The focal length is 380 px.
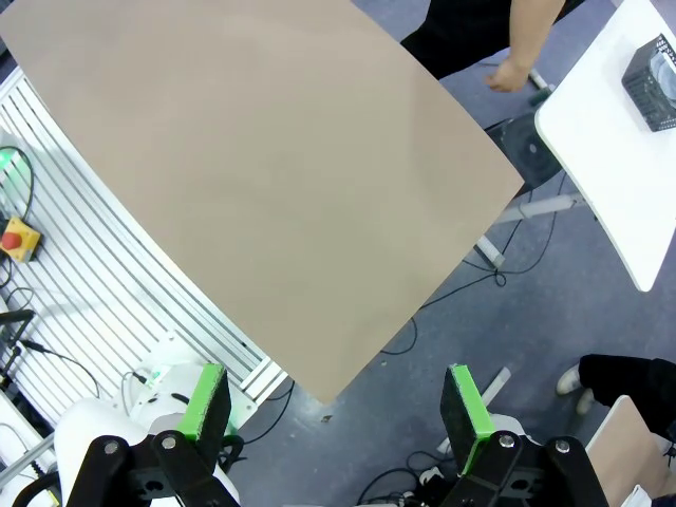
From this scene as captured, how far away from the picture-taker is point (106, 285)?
0.696m

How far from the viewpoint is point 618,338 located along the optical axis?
1872 millimetres

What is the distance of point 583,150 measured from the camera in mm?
773

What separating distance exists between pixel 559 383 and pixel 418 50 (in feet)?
5.795

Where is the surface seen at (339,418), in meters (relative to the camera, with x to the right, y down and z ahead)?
(0.000, 0.684, 1.565)

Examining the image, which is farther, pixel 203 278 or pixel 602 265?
pixel 602 265

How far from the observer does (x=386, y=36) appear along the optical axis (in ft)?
2.225

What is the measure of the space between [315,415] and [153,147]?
1305 millimetres

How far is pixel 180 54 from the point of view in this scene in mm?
602

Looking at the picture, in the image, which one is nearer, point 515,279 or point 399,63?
point 399,63

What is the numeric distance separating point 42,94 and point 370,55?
0.673m

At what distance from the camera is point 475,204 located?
2.311 feet

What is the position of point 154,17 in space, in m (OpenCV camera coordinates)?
(-0.372, -0.492, 0.590)

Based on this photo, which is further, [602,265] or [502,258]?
[602,265]

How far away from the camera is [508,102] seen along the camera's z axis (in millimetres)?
1749

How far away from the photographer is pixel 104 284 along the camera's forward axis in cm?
69.5

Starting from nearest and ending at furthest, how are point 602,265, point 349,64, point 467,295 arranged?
1. point 349,64
2. point 467,295
3. point 602,265

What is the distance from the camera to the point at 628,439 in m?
0.940

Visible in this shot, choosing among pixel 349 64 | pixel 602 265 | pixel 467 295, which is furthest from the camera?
pixel 602 265

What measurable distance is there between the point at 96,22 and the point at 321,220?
64.8 centimetres

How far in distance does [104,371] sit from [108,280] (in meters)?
0.199

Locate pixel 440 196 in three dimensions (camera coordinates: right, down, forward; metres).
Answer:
(0.190, -0.121, 0.690)

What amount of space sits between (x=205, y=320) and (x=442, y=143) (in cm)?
58.6
